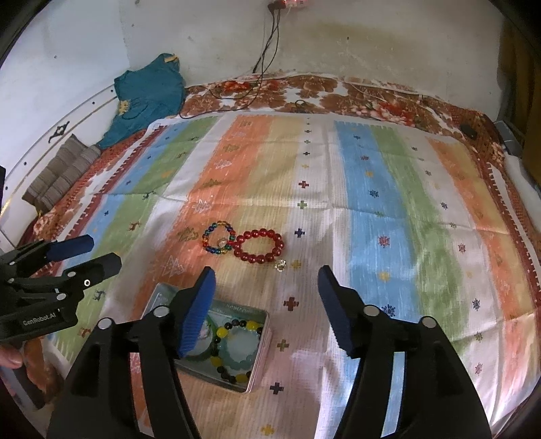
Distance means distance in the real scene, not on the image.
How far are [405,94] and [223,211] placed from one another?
905 mm

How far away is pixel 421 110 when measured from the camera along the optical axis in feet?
1.899

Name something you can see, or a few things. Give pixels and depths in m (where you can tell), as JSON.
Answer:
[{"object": "tin", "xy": [259, 363], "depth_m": 0.169}, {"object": "bracelets", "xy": [260, 246]}]

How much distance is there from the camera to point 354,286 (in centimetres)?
26.2

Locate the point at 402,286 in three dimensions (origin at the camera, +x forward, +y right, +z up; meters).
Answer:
(0.251, 0.196, -0.096)

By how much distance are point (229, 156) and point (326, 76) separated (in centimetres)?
63.2

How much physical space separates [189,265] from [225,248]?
0.211 ft

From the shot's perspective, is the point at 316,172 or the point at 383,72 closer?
the point at 316,172

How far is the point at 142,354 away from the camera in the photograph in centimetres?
5.1

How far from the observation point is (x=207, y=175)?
1.460 feet

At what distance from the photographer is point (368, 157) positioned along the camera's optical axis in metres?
0.446

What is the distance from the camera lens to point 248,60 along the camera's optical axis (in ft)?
2.480

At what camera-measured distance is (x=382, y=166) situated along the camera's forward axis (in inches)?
16.71

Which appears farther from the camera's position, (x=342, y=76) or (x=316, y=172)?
(x=342, y=76)

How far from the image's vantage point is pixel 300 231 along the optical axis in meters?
0.328

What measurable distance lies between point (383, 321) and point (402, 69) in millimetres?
1041

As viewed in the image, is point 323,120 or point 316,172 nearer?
point 316,172

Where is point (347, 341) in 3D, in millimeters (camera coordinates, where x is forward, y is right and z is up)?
(71, 32, -50)
